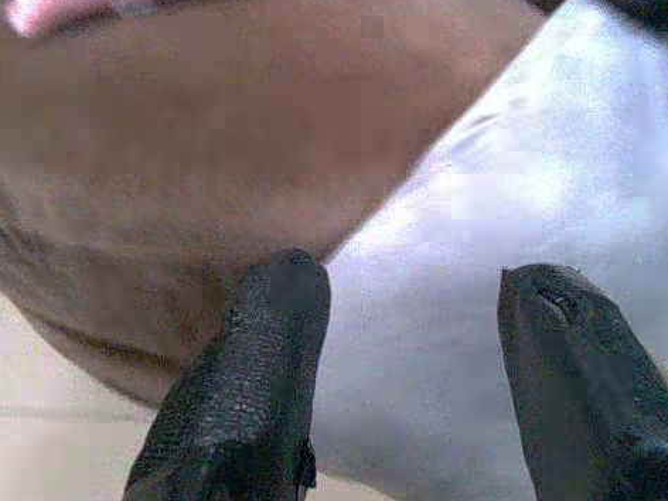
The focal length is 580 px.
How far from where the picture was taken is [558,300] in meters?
0.080

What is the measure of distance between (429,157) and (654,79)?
97mm

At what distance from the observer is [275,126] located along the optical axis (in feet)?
1.259

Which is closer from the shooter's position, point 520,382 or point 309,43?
point 520,382

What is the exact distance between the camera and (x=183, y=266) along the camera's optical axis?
15.18 inches

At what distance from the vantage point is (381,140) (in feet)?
1.227

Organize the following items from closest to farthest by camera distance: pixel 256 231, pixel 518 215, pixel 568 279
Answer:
pixel 568 279 → pixel 518 215 → pixel 256 231

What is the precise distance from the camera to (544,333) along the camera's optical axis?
80 millimetres

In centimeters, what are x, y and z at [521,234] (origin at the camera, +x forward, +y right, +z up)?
(21.4, 7.0, 0.6)

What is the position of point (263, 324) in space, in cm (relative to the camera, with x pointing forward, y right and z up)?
(7.3, -0.9, -0.9)

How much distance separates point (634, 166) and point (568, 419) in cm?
18.4

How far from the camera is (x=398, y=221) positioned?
0.220 meters

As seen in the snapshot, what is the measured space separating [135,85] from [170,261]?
0.134 m

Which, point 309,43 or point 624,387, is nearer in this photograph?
point 624,387

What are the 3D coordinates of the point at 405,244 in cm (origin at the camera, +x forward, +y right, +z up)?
(21.6, 2.7, 0.2)

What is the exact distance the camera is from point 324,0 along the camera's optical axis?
1.597 feet

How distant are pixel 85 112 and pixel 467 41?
28.6cm

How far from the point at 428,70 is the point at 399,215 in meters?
0.231

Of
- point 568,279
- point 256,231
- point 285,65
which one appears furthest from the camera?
point 285,65

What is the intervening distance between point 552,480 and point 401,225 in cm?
14.9

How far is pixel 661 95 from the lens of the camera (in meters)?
0.224

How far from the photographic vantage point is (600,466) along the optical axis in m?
0.062

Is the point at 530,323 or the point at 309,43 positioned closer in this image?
the point at 530,323
